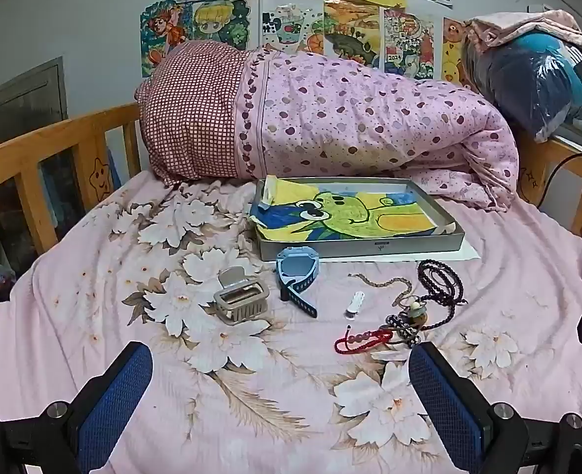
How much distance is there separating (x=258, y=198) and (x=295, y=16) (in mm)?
1027

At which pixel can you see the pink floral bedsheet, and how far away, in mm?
(256, 459), 188 mm

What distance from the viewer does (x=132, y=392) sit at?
0.081m

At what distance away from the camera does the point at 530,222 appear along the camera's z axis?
1.751ft

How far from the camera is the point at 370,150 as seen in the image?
62.1cm

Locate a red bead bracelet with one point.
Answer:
[362, 341]

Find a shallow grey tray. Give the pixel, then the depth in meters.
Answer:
[360, 249], 0.452 meters

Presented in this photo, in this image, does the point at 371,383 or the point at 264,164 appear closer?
the point at 371,383

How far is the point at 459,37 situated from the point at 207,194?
1469 mm

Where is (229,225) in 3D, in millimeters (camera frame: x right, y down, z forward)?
(-112, -22, 550)

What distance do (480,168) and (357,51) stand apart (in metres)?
0.880

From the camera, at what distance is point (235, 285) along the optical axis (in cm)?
34.9

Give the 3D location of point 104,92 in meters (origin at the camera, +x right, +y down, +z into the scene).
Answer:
(-0.880, -0.718, 1.144)

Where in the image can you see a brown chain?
(385,283)

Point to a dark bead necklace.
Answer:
[441,283]

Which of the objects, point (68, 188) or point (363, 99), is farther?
point (68, 188)

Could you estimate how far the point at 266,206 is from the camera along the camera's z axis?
1.890ft

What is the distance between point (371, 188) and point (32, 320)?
68.2 cm

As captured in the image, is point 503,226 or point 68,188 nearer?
point 503,226

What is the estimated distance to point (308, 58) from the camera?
72.2 centimetres

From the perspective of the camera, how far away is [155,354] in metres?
0.276

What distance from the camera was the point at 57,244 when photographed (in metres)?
0.405

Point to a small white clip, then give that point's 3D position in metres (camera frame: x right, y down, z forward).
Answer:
(355, 304), at (0.081, 0.083, 0.365)
